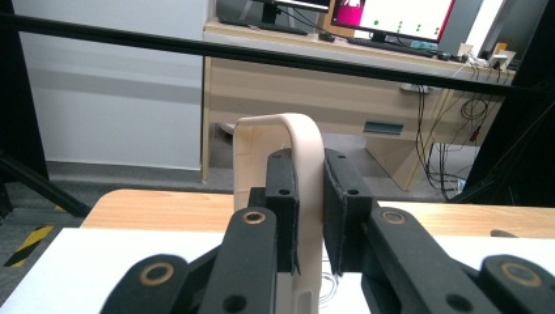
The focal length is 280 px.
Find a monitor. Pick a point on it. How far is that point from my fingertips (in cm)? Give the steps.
Where the fingertips would meet: at (302, 175), depth ≈ 11.4 cm
Monitor: at (405, 18), depth ≈ 153.1 cm
Forward = object depth - fingertip depth = 153.1 - 11.4 = 141.7 cm
Right of the fingertips ≈ 67.8 cm
Down from the fingertips ≈ -75.6 cm
Straight-line distance = √(forward² + right² + down²) = √(141.7² + 67.8² + (-75.6)²) = 174.3 cm
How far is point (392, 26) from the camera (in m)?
1.551
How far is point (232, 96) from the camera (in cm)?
129.9
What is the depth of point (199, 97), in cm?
124.3
